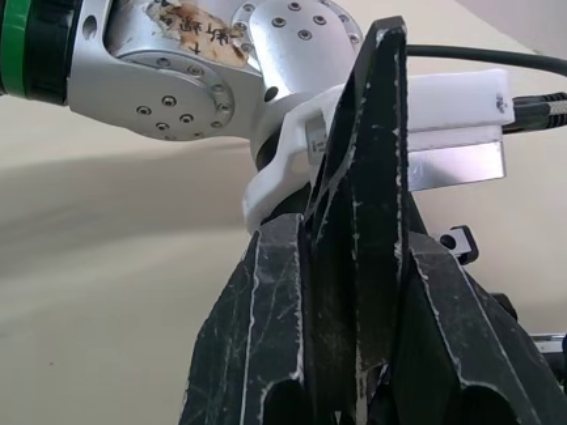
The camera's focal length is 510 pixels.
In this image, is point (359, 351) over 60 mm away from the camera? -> Yes
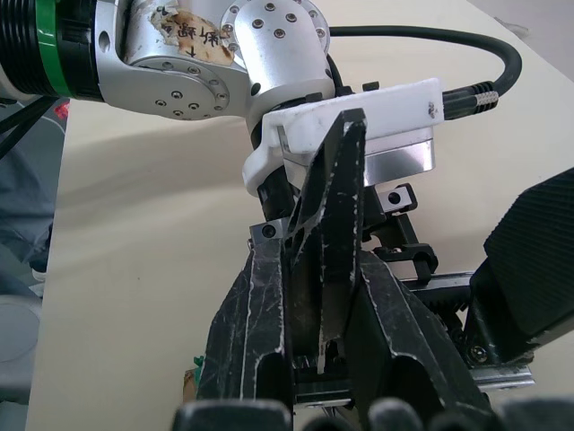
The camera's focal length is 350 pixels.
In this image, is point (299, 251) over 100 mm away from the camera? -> No
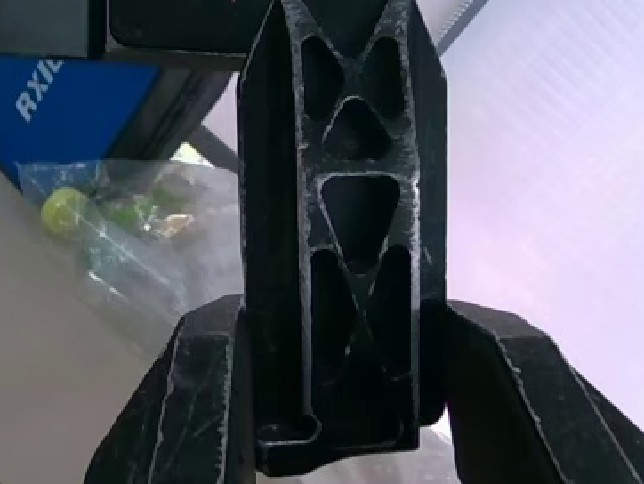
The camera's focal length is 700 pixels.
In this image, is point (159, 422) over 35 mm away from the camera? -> Yes
